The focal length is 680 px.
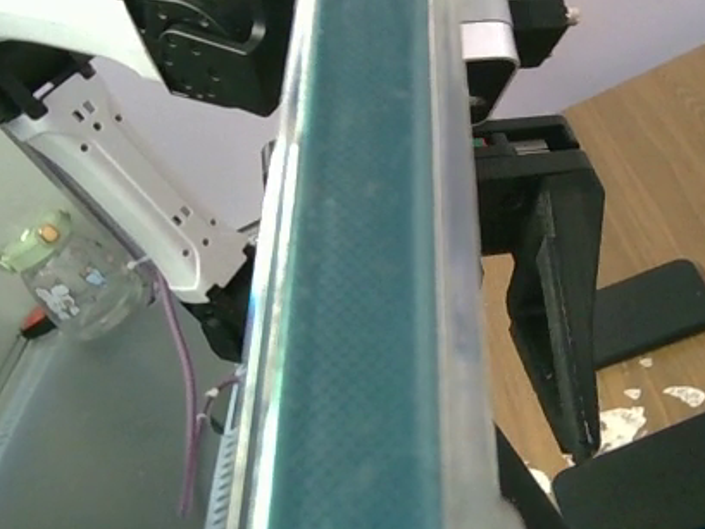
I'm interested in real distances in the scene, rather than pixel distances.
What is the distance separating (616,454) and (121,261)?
71.1cm

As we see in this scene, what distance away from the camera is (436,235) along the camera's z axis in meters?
0.066

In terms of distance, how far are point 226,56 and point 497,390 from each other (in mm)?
353

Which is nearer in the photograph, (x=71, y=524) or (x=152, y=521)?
(x=152, y=521)

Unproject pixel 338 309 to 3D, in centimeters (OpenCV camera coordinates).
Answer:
(-0.1, 0.4, 6.2)

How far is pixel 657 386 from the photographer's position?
46.0 centimetres

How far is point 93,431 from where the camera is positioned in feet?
2.598

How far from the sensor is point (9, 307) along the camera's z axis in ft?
3.526

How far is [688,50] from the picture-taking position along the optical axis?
76.6cm

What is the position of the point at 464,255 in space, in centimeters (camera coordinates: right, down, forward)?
(1.1, -0.1, 6.6)

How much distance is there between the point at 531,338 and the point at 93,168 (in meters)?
0.378

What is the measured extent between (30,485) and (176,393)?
19.2cm

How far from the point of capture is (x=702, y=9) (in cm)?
73.5

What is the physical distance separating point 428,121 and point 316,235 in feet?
0.059

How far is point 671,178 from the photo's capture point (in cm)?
59.3

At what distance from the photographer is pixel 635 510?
406 millimetres

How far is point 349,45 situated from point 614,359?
1.526 feet

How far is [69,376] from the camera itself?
2.982ft

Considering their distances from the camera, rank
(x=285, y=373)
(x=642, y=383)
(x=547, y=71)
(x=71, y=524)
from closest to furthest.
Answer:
(x=285, y=373), (x=642, y=383), (x=71, y=524), (x=547, y=71)

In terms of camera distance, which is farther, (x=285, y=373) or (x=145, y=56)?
(x=145, y=56)

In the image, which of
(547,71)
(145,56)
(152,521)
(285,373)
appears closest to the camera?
(285,373)

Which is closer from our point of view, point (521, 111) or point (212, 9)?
point (212, 9)

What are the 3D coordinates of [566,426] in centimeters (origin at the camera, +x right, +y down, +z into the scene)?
(6.0, 4.5, 18.9)
